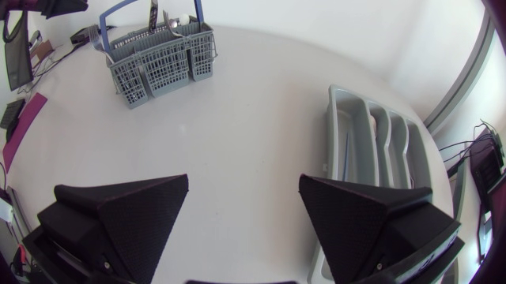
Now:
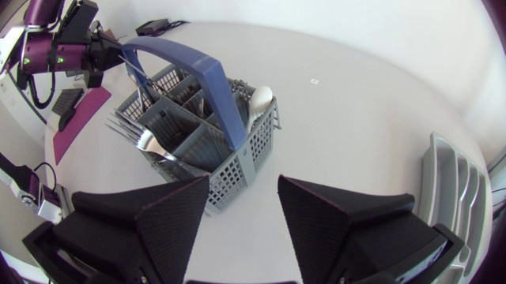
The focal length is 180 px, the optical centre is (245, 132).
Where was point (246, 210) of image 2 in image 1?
[142, 169]
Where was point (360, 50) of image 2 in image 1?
[266, 32]
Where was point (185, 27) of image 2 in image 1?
[112, 31]
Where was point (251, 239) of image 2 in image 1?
hidden
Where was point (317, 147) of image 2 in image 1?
[205, 111]
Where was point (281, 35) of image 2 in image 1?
hidden
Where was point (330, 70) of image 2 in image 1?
[229, 51]
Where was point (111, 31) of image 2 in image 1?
[49, 42]
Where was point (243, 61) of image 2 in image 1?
hidden
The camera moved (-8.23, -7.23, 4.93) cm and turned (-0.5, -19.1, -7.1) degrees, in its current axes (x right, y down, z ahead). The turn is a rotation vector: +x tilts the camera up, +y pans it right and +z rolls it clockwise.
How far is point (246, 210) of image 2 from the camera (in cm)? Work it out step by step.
Same point in image 1: (142, 169)
Lens distortion: too large to triangulate
Estimated depth ~ 24.9 cm
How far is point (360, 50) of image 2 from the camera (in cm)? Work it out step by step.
Same point in image 1: (266, 32)
Lens distortion: too large to triangulate
Estimated depth ~ 47.9 cm
